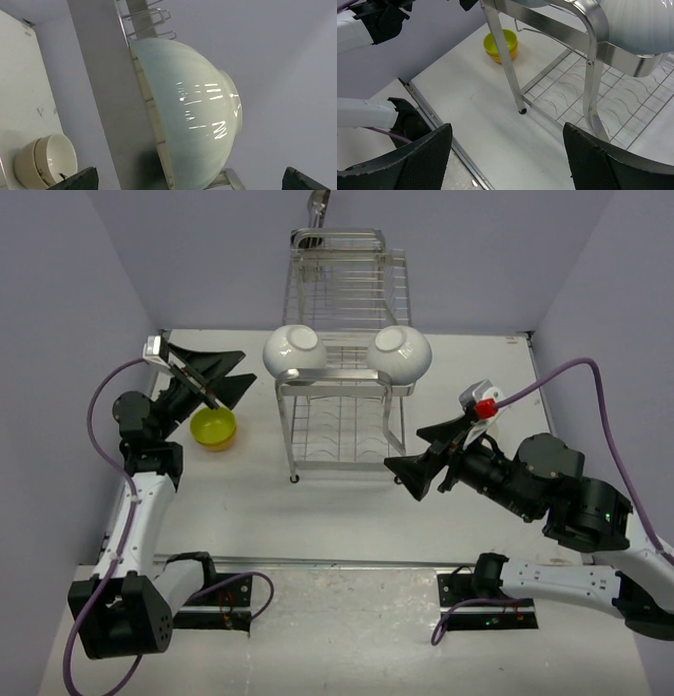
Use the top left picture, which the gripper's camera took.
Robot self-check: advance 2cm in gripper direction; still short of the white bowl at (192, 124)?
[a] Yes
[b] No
a
